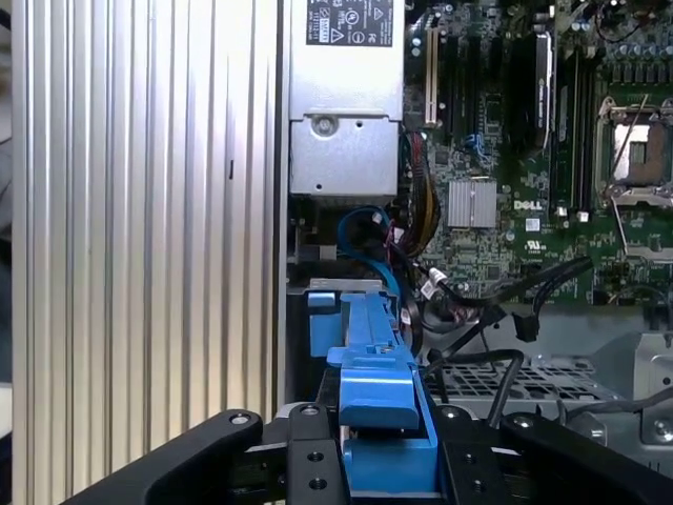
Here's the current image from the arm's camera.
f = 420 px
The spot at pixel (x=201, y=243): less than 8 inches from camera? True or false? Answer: False.
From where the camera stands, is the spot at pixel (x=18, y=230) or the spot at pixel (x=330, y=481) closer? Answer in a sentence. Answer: The spot at pixel (x=330, y=481) is closest.
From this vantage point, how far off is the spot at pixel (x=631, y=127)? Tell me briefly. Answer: 14.8 inches.
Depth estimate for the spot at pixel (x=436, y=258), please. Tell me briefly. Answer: Approximately 15.2 inches.
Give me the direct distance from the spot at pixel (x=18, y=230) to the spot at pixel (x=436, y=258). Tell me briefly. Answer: Around 16.4 inches.
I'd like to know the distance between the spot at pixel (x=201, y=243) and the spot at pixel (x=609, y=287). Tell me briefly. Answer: 15.4 inches or so.
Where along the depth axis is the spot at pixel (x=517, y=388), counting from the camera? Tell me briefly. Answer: Roughly 13.3 inches from the viewpoint.
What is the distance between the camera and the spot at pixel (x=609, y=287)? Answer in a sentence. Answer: The camera is 15.2 inches from the spot at pixel (x=609, y=287).
